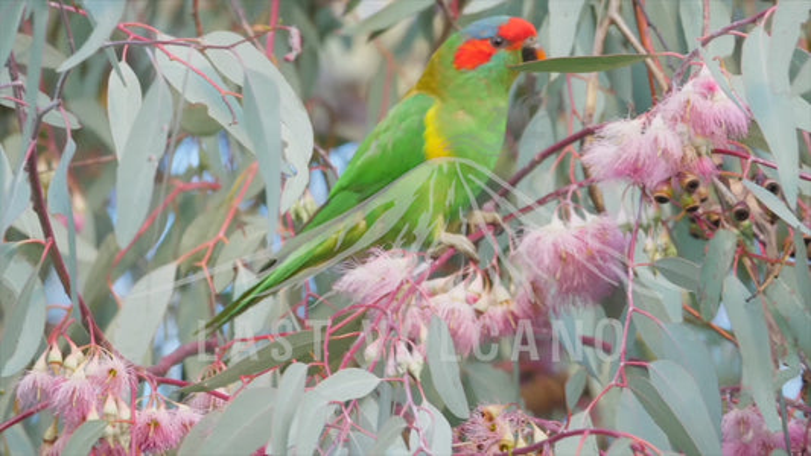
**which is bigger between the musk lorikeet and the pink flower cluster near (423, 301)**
musk lorikeet

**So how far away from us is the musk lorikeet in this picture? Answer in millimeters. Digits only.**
935

